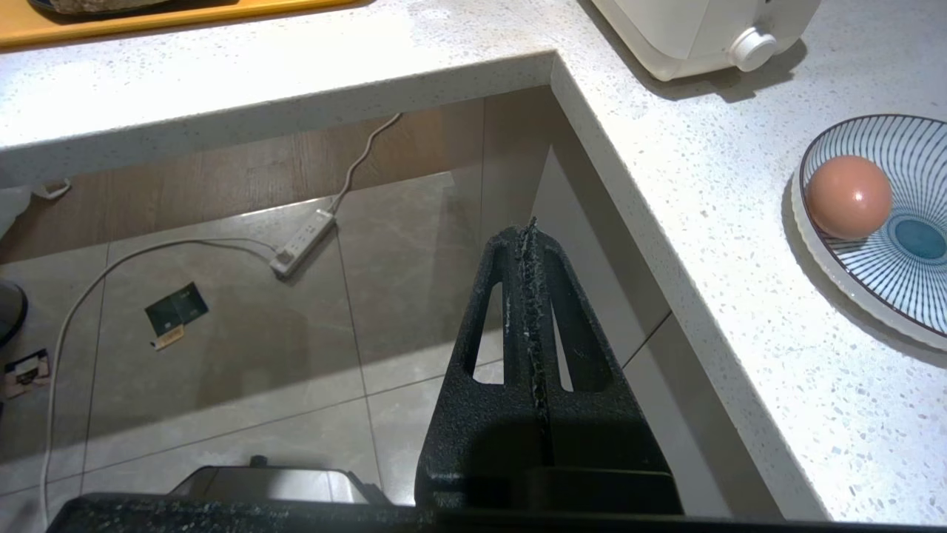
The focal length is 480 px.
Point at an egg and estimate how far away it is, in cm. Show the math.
Pixel: (849, 186)
Edge pixels: (819, 167), (879, 227)
Size in the image = √((879 - 819)² + (227 - 167)²) = 85 px
Physical size ≈ 4.9 cm
Distance from the camera = focal length × physical size / size in the image = 480 × 4.9 / 85 = 27.7 cm
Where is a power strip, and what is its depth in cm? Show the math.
Pixel: (291, 254)
Edge pixels: (275, 273), (326, 212)
Size in the image = √((326 - 275)² + (273 - 212)²) = 80 px
Physical size ≈ 21.6 cm
Distance from the camera = focal length × physical size / size in the image = 480 × 21.6 / 80 = 129.6 cm
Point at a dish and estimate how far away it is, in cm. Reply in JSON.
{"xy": [885, 269], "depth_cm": 30.1}
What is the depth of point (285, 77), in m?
0.387
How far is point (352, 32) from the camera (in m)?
0.418
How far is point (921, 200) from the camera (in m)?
0.327
